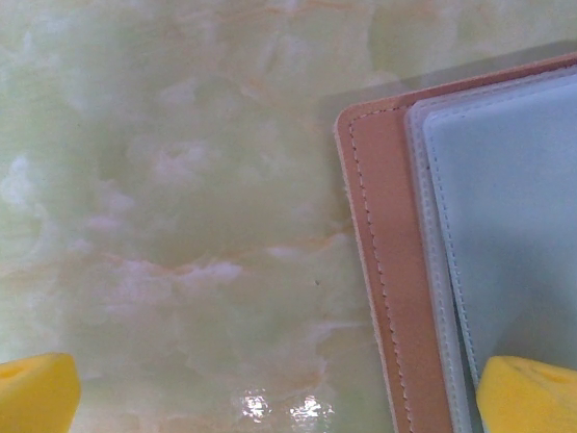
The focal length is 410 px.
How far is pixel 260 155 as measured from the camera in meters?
0.106

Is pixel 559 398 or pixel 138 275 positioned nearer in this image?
pixel 559 398

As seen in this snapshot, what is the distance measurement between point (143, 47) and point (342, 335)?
0.093 m

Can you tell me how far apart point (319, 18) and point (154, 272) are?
3.13 inches

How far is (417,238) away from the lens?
3.69 inches

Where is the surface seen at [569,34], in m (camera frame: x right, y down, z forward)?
(0.064, -0.041, 0.095)

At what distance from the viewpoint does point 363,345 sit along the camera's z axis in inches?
4.12

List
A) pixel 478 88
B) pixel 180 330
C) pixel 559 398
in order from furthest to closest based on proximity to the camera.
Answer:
pixel 180 330, pixel 478 88, pixel 559 398

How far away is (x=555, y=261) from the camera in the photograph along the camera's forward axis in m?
0.089

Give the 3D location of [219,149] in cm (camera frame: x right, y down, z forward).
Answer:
(-1.8, -1.8, 10.8)

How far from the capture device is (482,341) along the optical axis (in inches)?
3.67

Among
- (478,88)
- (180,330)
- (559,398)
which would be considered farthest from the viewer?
(180,330)

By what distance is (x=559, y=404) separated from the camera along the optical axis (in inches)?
2.68

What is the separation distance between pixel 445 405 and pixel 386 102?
0.076 meters

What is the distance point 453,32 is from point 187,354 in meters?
0.107

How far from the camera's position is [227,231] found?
10.8cm

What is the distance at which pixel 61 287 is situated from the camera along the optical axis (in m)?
0.116

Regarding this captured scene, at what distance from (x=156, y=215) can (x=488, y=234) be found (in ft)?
0.271

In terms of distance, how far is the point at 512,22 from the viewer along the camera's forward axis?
0.318 feet

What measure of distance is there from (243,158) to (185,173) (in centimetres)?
1.7

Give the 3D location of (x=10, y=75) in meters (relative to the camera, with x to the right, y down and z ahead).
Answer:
(-0.080, -0.041, 0.115)

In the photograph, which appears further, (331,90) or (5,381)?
(331,90)
